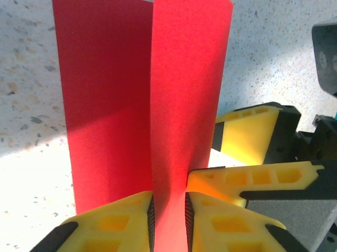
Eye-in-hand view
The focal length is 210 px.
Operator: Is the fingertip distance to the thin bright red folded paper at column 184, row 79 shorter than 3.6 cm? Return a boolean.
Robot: false
